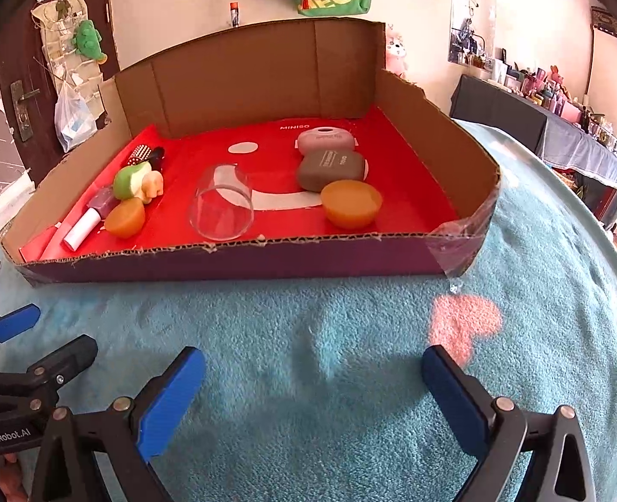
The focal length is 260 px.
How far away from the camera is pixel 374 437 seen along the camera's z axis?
81 millimetres

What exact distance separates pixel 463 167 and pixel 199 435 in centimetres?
17.6

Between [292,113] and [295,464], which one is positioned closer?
[295,464]

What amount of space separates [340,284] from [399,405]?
2.68 inches

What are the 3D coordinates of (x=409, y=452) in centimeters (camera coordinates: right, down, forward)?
(4.0, 7.8, 7.5)

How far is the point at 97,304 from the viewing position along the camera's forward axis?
0.13 metres

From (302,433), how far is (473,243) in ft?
0.36

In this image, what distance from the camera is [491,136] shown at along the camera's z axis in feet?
1.05

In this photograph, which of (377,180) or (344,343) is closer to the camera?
(344,343)

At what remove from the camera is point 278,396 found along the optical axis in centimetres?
9.6

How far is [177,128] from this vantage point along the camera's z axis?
1.005 ft

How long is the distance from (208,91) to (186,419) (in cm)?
34.2

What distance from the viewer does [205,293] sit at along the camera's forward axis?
0.444ft

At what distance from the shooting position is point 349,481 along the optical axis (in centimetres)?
6.9

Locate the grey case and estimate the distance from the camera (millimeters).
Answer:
(331, 171), 176 millimeters

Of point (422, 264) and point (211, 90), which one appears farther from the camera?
point (211, 90)

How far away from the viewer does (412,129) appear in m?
0.18

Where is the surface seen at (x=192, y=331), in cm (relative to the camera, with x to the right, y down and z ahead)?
(-5.9, 4.0, 12.0)
